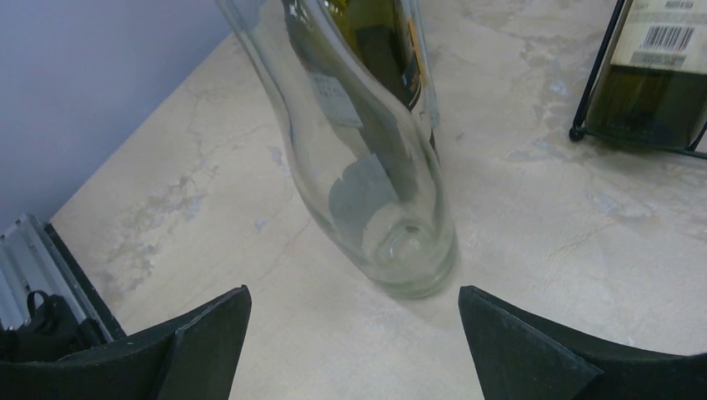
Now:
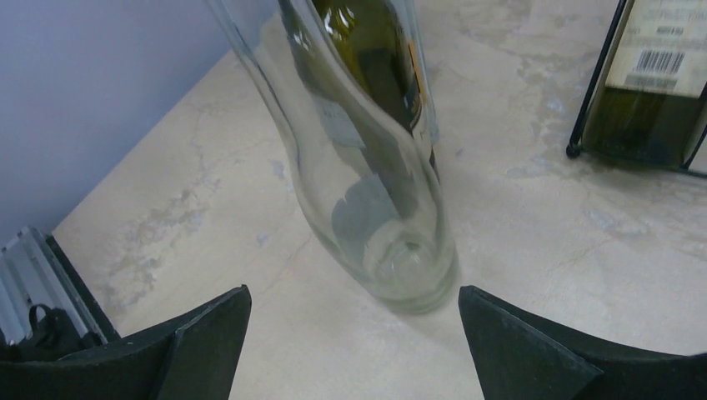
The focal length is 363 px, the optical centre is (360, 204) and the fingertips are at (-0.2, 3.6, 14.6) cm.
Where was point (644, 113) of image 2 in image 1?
[650, 94]
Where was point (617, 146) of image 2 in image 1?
[622, 126]
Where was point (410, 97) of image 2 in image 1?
[409, 75]
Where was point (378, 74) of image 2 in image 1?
[376, 51]
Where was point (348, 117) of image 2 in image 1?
[346, 95]
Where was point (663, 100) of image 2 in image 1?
[670, 78]
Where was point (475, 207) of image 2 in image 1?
[476, 192]
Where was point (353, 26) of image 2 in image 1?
out of view
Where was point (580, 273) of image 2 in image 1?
[582, 257]
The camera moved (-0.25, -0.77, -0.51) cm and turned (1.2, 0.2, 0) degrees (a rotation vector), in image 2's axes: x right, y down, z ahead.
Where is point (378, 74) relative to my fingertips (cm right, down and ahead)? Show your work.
In image 1: (376, 51)
Lens distortion: small, but the point shifts too little to triangulate reliably
Depth by eye ≈ 21.8 cm
Right of the camera = (x − centre x) × depth ÷ focal length = (378 − 360) × 21.8 ÷ 363 = 1.1 cm
Down from the camera = (y − centre y) × depth ÷ focal length = (74 − 204) × 21.8 ÷ 363 = -7.8 cm
Offset = (right, down, depth) − fingertips = (1.1, -7.8, 21.8) − (-0.2, 3.6, 14.6) = (1.3, -11.4, 7.2) cm
Would the fingertips close on that exact spot? no
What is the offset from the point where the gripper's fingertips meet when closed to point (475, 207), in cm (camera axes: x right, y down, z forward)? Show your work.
In image 1: (476, 192)
Lens distortion: small
With the camera's turn undone = (476, 192) rotated by (-1.2, -0.2, 0) degrees = (475, 200)
Parallax in y = 200 − 207 = -7 px, too small to triangulate
Depth by eye ≈ 34.2 cm
Right of the camera = (x − centre x) × depth ÷ focal length = (475 − 360) × 34.2 ÷ 363 = 10.8 cm
Down from the camera = (y − centre y) × depth ÷ focal length = (207 − 204) × 34.2 ÷ 363 = 0.3 cm
Offset = (right, down, depth) − fingertips = (10.8, 0.3, 34.2) − (-0.2, 3.6, 14.6) = (11.0, -3.3, 19.6) cm
Would the fingertips close on that exact spot? no
